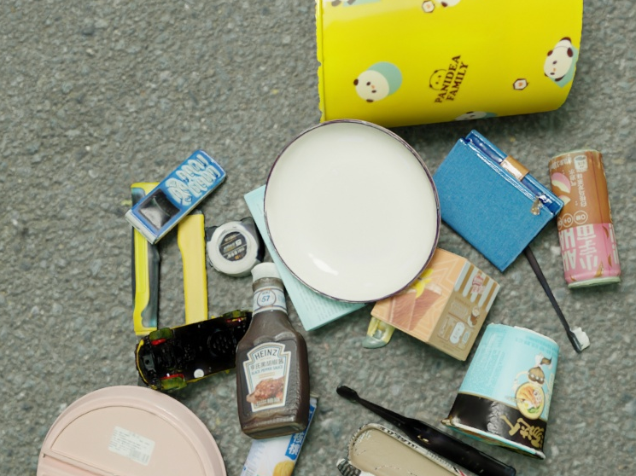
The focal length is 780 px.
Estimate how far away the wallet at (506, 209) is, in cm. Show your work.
Edge pixels: (444, 159), (533, 238)
Actual size ≈ 13.3 cm
Apparent size = sqrt((533 - 444)^2 + (238 - 159)^2) = 119 px
Distance = focal length * actual size / apparent size = 780 * 13.3 / 119 = 87.2 cm
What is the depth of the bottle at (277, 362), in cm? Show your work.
Edge pixels: (268, 262), (274, 437)
Actual size ≈ 19.4 cm
Apparent size = sqrt((274 - 268)^2 + (437 - 262)^2) = 175 px
Distance = focal length * actual size / apparent size = 780 * 19.4 / 175 = 86.5 cm
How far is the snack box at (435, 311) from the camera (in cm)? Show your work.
Edge pixels: (375, 303), (471, 349)
Actual size ≈ 11.5 cm
Apparent size = sqrt((471 - 375)^2 + (349 - 303)^2) = 106 px
Distance = focal length * actual size / apparent size = 780 * 11.5 / 106 = 84.6 cm
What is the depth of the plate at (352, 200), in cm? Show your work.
Edge pixels: (352, 119), (352, 302)
Actual size ≈ 19.1 cm
Apparent size = 302 - 119 = 183 px
Distance = focal length * actual size / apparent size = 780 * 19.1 / 183 = 81.4 cm
